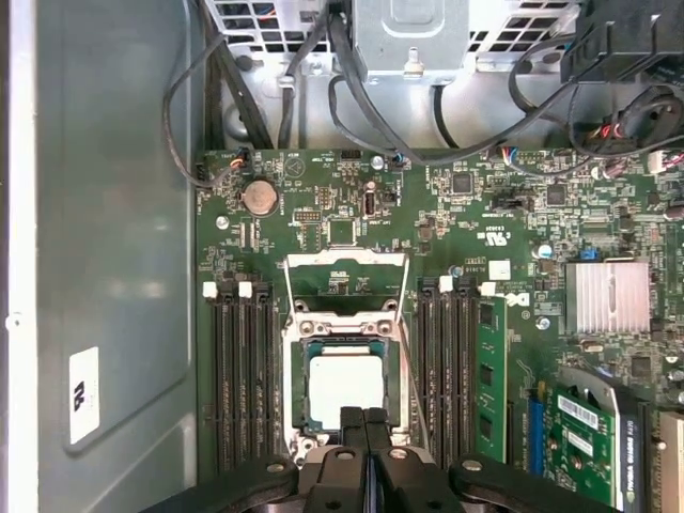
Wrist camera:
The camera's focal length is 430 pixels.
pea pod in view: No.
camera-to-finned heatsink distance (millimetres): 247
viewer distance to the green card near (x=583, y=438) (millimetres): 206
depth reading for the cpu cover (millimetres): 247
